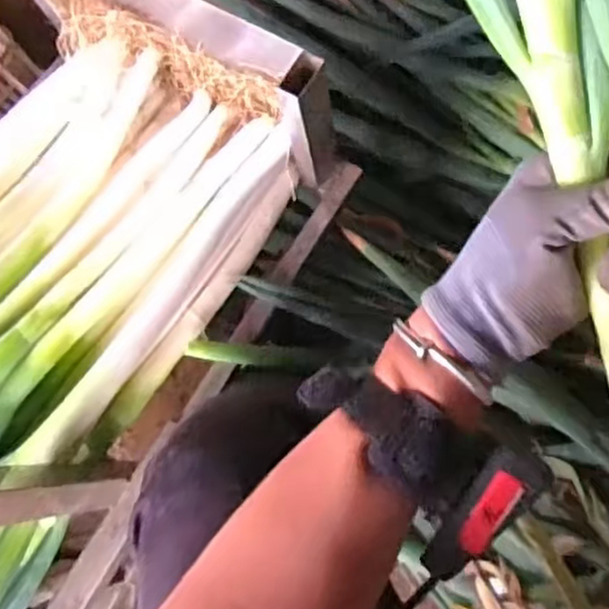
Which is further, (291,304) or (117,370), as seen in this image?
(291,304)

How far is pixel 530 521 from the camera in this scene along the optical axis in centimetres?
61.2

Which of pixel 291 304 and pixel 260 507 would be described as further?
pixel 291 304

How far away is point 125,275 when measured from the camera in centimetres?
59.6

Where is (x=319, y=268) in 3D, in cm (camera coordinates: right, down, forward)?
(1.9, -4.2, 72.2)

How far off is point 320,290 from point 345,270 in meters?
0.034

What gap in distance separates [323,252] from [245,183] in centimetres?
16.0

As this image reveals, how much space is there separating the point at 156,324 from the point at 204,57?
23.8 cm

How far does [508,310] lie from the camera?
297 mm

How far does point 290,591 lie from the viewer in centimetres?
29.4

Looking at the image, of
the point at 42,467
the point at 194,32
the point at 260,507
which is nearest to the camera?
the point at 260,507

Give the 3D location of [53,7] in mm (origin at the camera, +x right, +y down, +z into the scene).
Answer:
(-222, -268, 601)

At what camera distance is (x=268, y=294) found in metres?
0.614

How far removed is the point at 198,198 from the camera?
607 mm

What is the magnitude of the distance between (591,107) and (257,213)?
15.05 inches

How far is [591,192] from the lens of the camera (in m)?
0.268

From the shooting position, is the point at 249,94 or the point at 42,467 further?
the point at 249,94

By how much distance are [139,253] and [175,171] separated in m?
0.080

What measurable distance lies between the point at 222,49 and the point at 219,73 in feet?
0.084

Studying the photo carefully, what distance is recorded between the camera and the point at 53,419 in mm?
531

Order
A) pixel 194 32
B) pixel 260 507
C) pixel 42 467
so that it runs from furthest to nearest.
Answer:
pixel 194 32, pixel 42 467, pixel 260 507

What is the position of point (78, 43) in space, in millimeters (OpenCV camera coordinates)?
(-205, -243, 620)

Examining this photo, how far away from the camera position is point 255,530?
30.9 cm
